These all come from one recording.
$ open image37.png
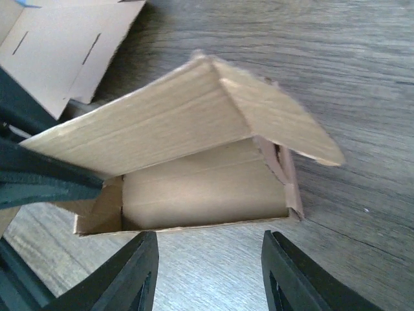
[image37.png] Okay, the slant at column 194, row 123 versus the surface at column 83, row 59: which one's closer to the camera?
slant at column 194, row 123
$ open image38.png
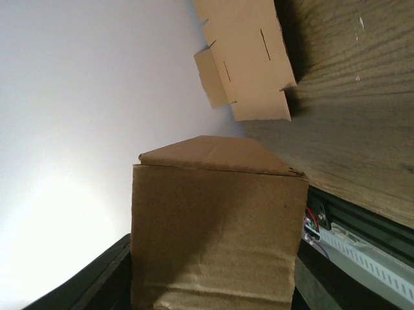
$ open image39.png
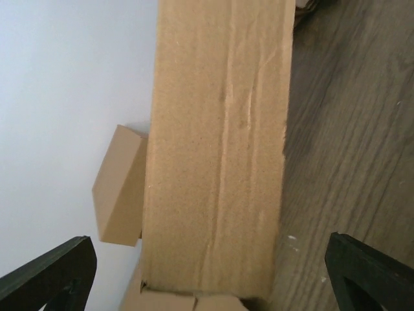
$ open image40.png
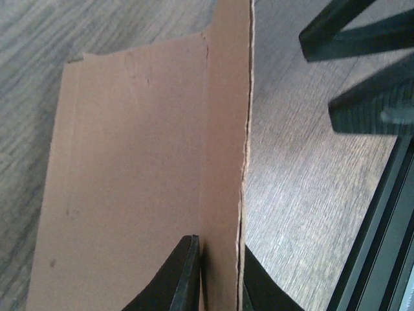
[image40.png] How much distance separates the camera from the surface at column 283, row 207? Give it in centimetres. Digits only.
21.6
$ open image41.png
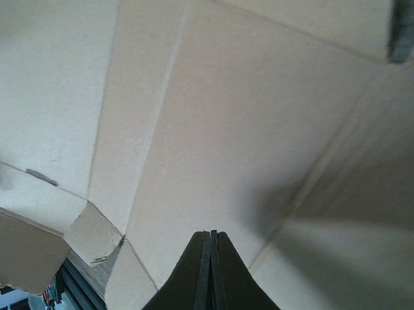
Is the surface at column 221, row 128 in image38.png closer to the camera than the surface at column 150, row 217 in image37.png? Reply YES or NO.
NO
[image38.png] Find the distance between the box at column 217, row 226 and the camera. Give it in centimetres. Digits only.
7.2
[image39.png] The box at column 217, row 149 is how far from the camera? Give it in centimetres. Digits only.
9.0
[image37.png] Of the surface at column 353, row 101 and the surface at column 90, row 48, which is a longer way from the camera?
surface at column 90, row 48
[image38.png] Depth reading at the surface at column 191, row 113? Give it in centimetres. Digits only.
81.6
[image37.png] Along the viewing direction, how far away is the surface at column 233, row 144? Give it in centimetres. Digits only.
23.2
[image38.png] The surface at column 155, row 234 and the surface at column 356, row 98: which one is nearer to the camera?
surface at column 155, row 234
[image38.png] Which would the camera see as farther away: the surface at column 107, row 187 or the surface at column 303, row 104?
surface at column 107, row 187
